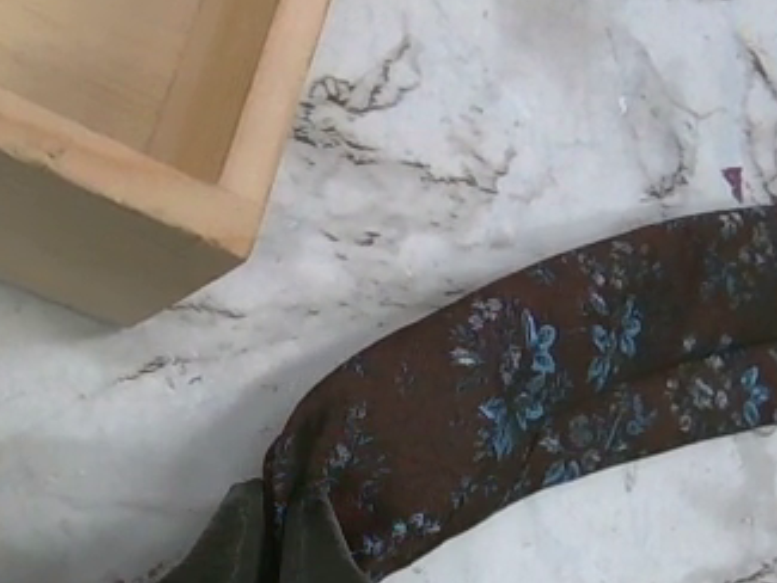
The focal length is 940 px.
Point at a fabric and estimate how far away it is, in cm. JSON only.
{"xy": [668, 335], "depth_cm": 20.3}
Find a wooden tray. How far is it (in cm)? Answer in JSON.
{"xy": [5, 32], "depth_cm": 15.0}
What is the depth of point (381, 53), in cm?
18.7
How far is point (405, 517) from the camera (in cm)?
16.3
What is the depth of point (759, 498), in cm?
22.4
